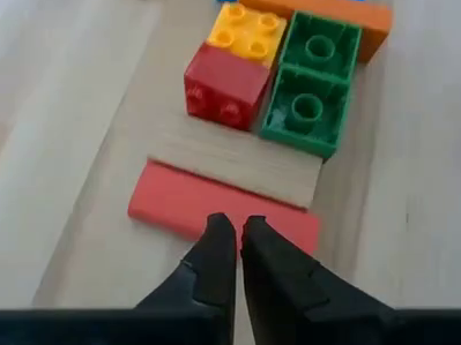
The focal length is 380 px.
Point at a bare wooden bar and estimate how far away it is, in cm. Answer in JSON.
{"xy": [231, 163], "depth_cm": 15.9}
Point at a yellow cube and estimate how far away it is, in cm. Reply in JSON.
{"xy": [248, 29], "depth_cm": 17.4}
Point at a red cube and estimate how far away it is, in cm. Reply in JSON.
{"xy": [225, 84], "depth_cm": 15.1}
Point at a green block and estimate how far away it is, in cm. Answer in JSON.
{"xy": [312, 83], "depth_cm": 16.2}
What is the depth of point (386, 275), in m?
0.157
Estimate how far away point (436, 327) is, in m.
0.035
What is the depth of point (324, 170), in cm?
17.2
